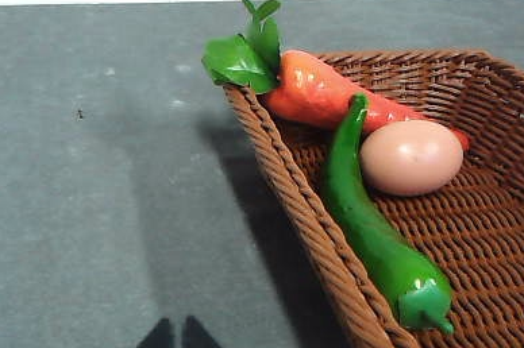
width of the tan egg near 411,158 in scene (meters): 0.06
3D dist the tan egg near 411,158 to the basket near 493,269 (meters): 0.07
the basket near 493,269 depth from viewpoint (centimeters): 32
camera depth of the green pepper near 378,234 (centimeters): 28
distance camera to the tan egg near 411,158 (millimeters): 342
